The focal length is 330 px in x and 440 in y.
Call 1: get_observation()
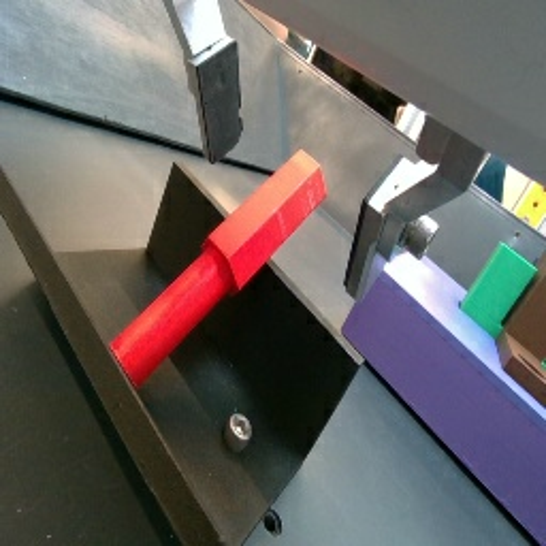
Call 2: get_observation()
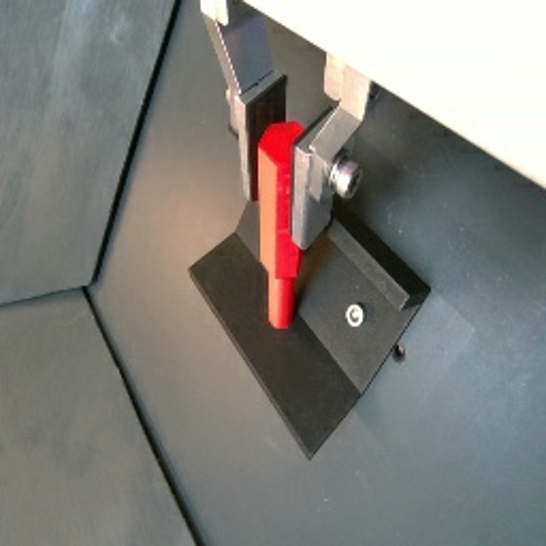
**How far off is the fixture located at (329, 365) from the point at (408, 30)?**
0.155 m.

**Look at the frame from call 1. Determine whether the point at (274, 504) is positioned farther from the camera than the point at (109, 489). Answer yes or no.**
Yes.

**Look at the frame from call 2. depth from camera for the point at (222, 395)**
0.260 m.

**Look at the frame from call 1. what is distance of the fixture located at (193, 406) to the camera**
0.129 m.

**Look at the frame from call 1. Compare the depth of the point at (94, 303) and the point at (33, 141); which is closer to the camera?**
The point at (94, 303).

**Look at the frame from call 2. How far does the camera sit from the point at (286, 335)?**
0.203 m.

